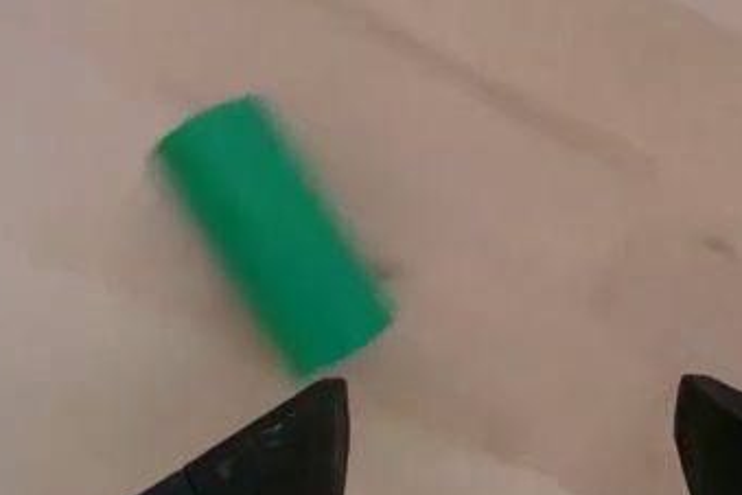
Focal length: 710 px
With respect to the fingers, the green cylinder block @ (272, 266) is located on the left.
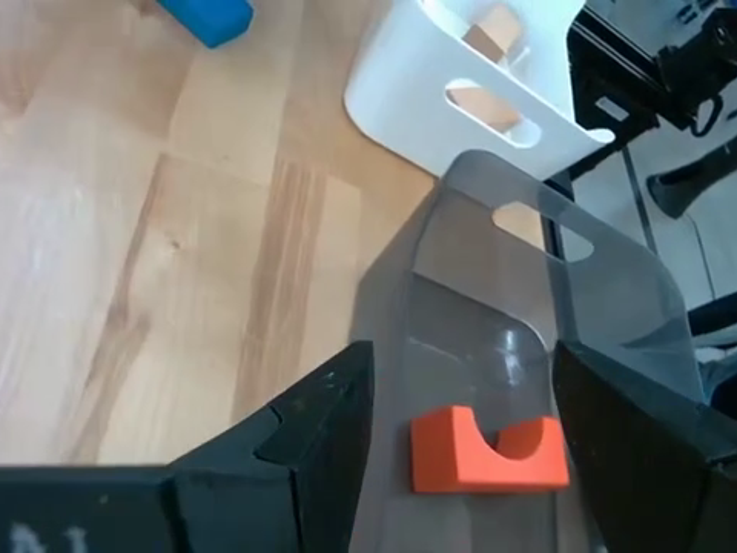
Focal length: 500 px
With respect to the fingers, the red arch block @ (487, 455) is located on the right.
